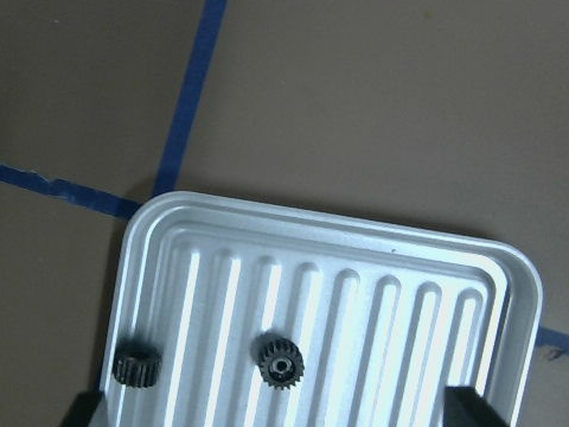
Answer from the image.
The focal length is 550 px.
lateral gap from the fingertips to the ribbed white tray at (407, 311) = 3 in right.
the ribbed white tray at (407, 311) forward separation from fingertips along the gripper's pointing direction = 4 in.
